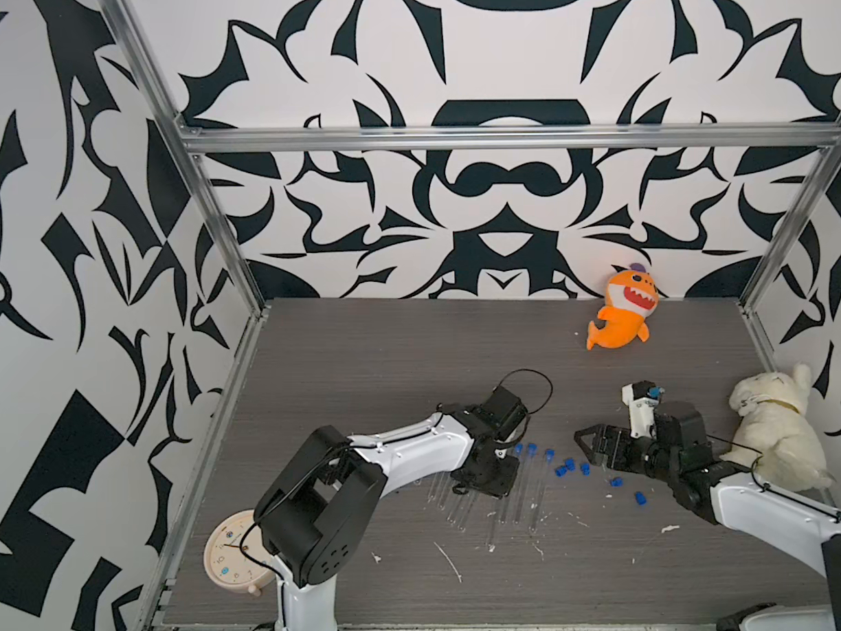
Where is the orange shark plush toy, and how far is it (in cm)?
(631, 295), 114.2 cm
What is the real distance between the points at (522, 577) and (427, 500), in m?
0.21
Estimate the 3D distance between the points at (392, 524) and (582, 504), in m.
0.33
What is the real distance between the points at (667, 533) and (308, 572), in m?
0.63
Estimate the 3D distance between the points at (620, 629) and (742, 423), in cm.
44.4
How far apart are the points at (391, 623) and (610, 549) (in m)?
0.37
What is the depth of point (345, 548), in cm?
50.5
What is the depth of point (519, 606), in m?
0.82
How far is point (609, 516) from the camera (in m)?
0.91
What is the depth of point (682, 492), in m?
0.68
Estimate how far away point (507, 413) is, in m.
0.76
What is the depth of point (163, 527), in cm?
92.1
